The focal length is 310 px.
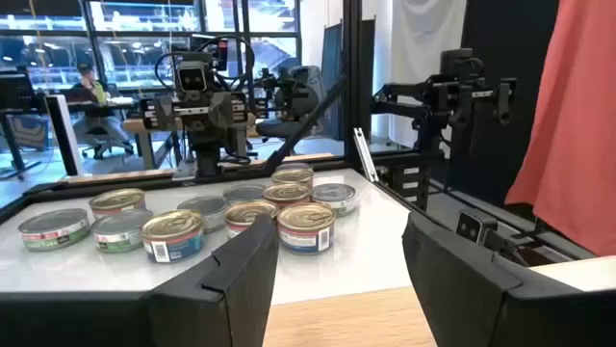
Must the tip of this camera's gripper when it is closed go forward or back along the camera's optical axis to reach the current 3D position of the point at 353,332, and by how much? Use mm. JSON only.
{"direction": "forward", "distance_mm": 165}

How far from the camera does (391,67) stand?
131.32 inches

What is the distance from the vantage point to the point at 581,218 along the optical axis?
1340mm

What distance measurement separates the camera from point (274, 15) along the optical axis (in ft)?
10.849

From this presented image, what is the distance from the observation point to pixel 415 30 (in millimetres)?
3025

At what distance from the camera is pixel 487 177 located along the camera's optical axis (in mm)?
2378

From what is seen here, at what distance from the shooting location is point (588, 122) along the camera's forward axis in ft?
4.145

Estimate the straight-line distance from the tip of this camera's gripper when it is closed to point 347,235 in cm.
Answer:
39.6

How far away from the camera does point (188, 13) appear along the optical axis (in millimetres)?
3224

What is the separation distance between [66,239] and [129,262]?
0.406ft

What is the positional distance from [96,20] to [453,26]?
3.474 meters

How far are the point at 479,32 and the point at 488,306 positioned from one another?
2652 millimetres

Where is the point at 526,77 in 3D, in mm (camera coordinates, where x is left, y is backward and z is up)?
(-1327, -1893, 608)

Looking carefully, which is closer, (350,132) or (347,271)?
(347,271)

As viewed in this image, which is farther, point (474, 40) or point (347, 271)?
point (474, 40)

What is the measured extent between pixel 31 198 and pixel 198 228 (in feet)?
1.418

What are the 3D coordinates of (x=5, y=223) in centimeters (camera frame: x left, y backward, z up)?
(54.0, -54.5, -8.2)

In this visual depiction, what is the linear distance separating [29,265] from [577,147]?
5.893 feet

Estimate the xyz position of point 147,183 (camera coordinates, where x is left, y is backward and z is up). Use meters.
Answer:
(0.356, -0.675, -0.015)

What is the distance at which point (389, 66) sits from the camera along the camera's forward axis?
3.335 metres

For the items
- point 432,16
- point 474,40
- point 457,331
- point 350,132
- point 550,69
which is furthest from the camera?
point 432,16

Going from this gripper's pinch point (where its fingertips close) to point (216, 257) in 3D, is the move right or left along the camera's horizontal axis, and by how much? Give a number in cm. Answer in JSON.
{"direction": "left", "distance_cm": 3.2}

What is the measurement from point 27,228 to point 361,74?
704 mm

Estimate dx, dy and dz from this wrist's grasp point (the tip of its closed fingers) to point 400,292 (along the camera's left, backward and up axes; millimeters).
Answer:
(-81, -205, -98)

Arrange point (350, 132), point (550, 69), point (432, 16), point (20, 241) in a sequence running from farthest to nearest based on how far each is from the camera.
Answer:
point (432, 16) > point (550, 69) > point (350, 132) > point (20, 241)

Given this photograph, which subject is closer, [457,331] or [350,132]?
[457,331]

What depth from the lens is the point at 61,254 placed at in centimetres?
45.0
